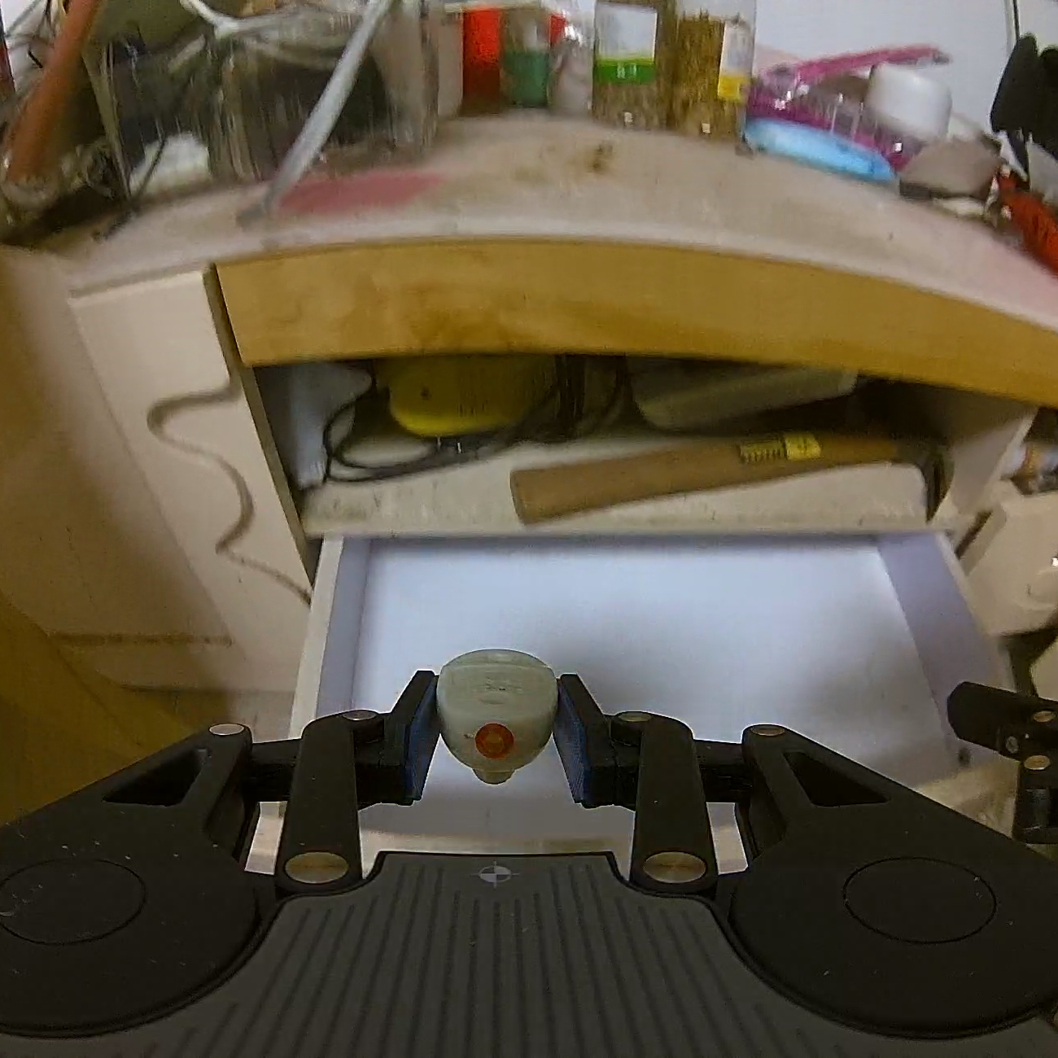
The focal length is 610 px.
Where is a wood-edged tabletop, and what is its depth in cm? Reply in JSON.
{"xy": [580, 188], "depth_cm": 22.4}
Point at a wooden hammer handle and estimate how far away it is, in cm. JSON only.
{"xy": [686, 477], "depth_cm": 33.0}
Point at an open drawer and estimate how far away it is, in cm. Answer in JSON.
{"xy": [662, 619], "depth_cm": 38.9}
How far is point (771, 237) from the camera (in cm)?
19.8
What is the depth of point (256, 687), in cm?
45.7
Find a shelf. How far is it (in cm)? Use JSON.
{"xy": [417, 501], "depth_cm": 34.0}
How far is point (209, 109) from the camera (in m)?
0.215
